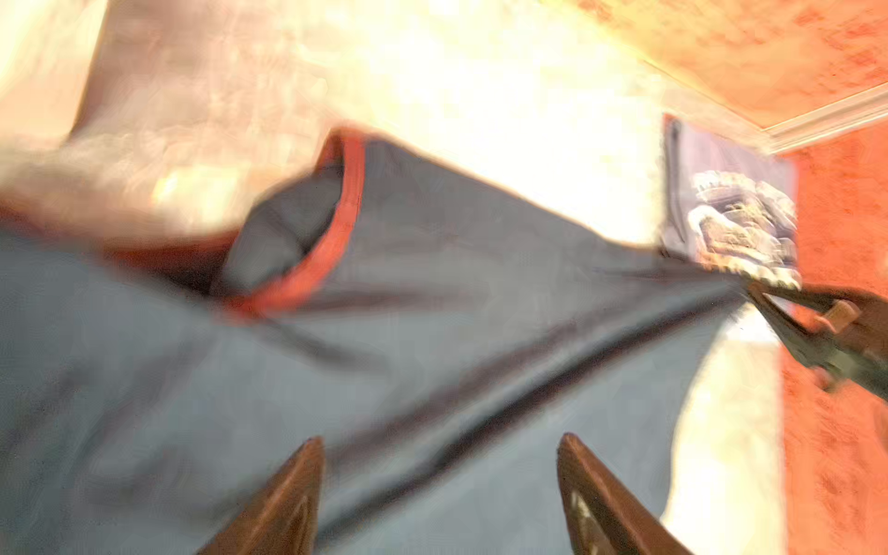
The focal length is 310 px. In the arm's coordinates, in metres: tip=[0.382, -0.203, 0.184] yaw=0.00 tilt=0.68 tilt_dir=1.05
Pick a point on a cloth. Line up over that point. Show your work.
Cloth: at (458, 330)
Where the gripper would land: (357, 365)
Error right in the picture ≈ 0.090 m
Error up in the picture ≈ 0.025 m
Picture right, in the arm's axes = (cos(yaw), sin(yaw)) = (cos(0.00), sin(0.00)) = (1.000, 0.000)
Picture up, in the arm's axes = (-sin(yaw), cos(yaw)) = (0.000, 1.000)
Move = error right · picture right + error up · picture up = 0.090 · (1.000, 0.000) + 0.025 · (0.000, 1.000) = (0.090, 0.025) m
Target = tip + move = (0.382, -0.203) + (0.090, 0.025) = (0.472, -0.178) m
Distance to move = √(0.090² + 0.025²) = 0.093 m
Lined up before the move (within 0.02 m)? 0.093 ≥ 0.02, so no
